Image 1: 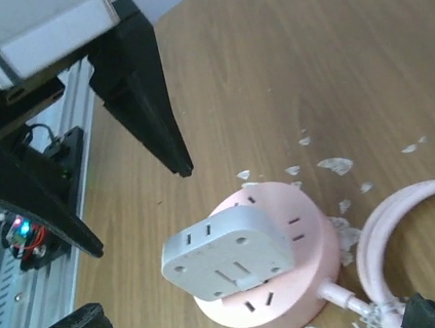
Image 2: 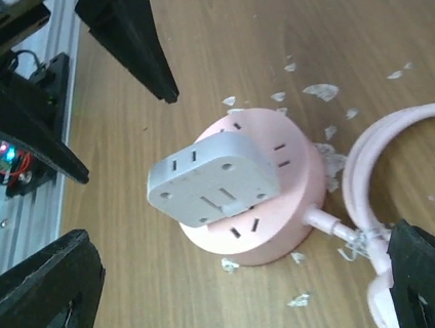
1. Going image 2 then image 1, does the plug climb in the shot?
No
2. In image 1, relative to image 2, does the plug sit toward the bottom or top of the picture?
Bottom
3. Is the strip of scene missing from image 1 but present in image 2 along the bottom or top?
Bottom
